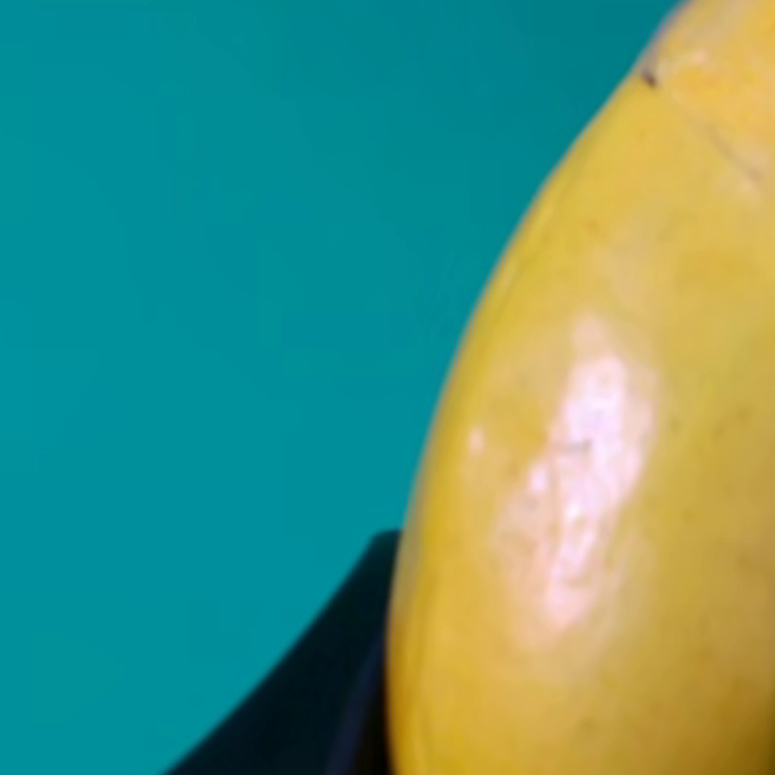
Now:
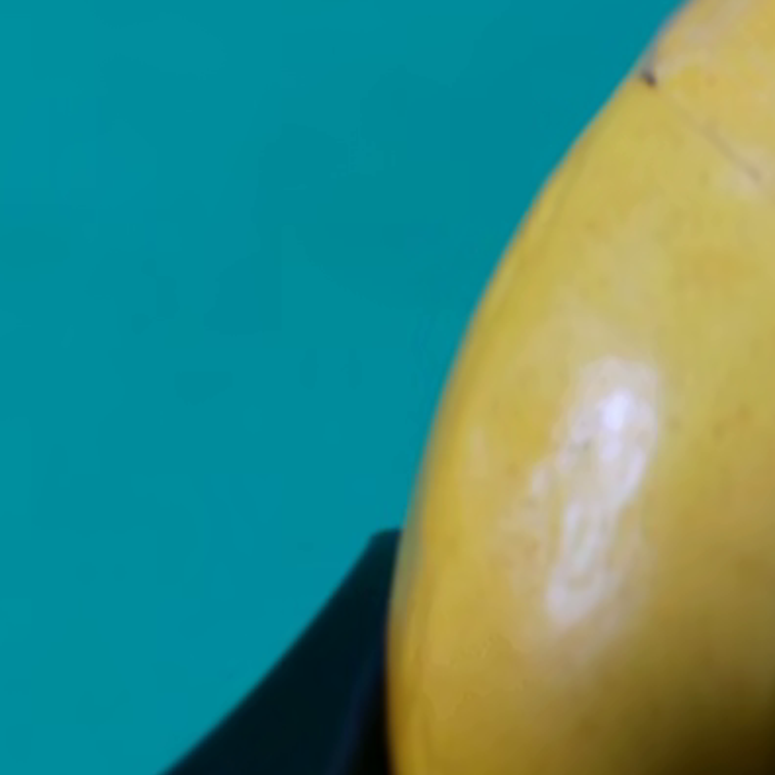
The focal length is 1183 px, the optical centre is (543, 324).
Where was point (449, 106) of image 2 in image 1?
[82, 298]
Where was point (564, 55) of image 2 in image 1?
[152, 243]
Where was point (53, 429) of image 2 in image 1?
out of view
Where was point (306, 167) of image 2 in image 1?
out of view
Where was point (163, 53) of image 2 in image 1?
out of view
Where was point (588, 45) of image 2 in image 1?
[166, 233]
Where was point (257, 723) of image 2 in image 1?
on the gripper
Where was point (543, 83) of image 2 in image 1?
[142, 265]
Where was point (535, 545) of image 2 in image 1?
moved
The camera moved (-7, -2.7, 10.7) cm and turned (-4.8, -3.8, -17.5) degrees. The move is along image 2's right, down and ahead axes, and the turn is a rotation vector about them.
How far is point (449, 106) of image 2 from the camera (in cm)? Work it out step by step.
Match in image 1: (82, 298)
Lens distortion: small
Corrected for the turn = (82, 298) rotated by (4.8, 3.8, 17.5) degrees = (208, 77)
Disparity in x = 208 - 449 = -241 px
Pixels from centre = 208 - 543 = -335 px
Depth = (focal length * move right - pixels from centre * move ahead) / disparity = (1183 * (-7) - (-335) * 10.7) / (-241) = (-8281 - (-3584.5)) / (-241) = -4696.5 / (-241) = 19.5 cm
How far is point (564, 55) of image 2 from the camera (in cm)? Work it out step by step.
Match in image 1: (152, 243)
Lens distortion: small
Corrected for the turn = (152, 243) rotated by (4.8, 3.8, 17.5) degrees = (288, 45)
Disparity in x = 288 - 564 = -276 px
Pixels from centre = 288 - 543 = -255 px
Depth = (focal length * move right - pixels from centre * move ahead) / disparity = (1183 * (-7) - (-255) * 10.7) / (-276) = (-8281 - (-2728.5)) / (-276) = -5552.5 / (-276) = 20.1 cm
